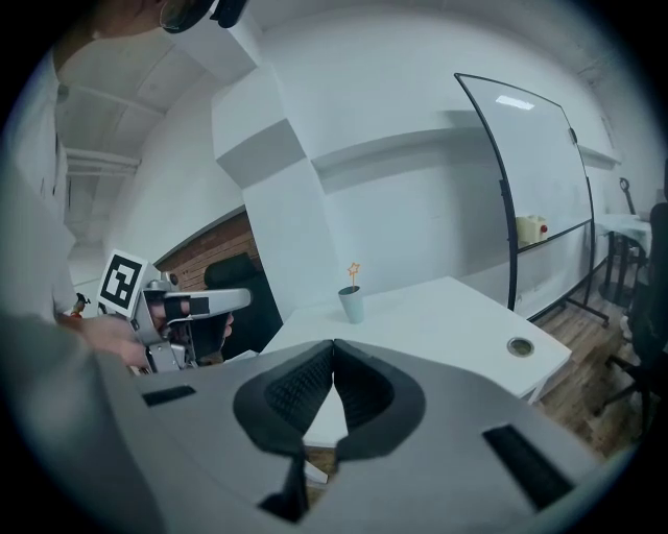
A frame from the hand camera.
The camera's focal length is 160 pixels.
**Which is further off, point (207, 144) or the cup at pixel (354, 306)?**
Point (207, 144).

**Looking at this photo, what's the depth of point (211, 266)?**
86.3 centimeters.

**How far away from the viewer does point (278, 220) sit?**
74.2 centimeters.

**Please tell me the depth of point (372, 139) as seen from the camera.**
61.5 centimeters.

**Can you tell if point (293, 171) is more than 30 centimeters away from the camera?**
Yes.

